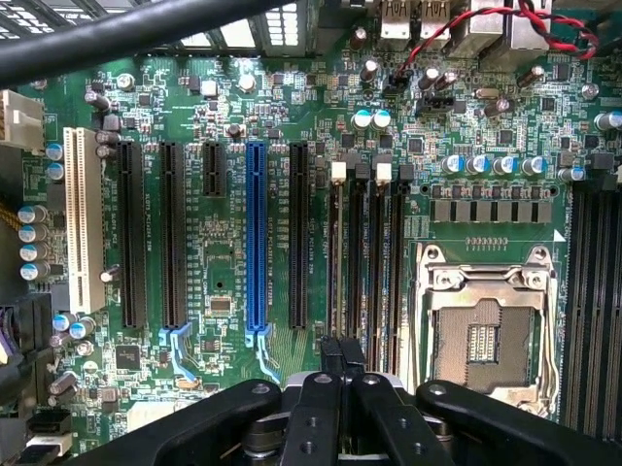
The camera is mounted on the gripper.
depth reading for pixel (351, 139) ... 18.9 cm
camera proximity pixel (413, 428) vs pixel (577, 405) ... pixel (413, 428)
the open processor socket at (483, 335) depth value ... 19.6 cm
sensor-to-pixel (94, 203) distance ... 18.0 cm
